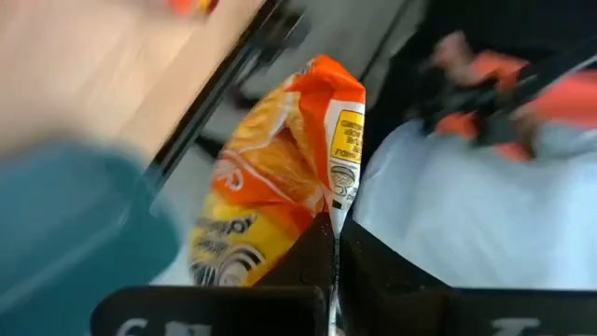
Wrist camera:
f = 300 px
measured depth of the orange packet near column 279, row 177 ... 10.9 centimetres.
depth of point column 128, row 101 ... 27.5 centimetres.
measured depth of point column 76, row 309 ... 24.5 centimetres.
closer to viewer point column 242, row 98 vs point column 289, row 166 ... Point column 289, row 166.
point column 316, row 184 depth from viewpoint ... 10.5 centimetres.
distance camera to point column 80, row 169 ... 26.4 centimetres.
